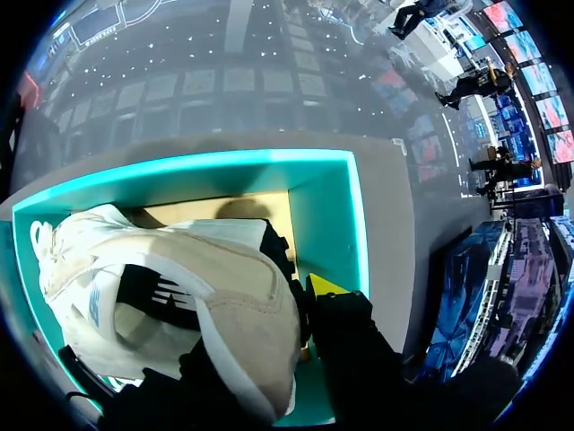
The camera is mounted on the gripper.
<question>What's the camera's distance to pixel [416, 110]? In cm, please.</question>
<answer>40.4 centimeters</answer>
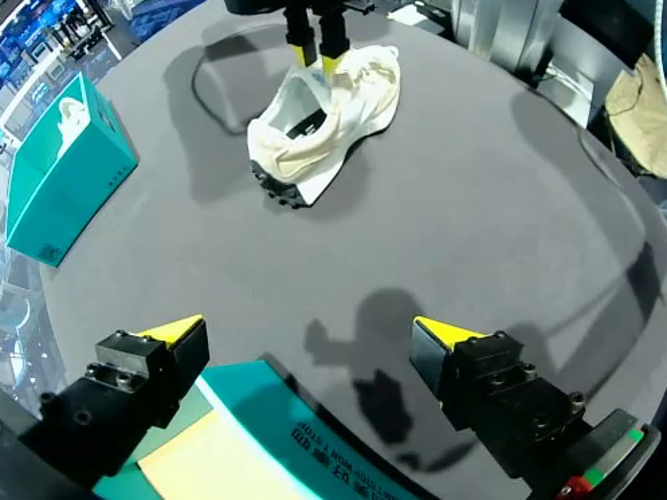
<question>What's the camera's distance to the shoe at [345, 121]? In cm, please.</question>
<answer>30.8 centimeters</answer>
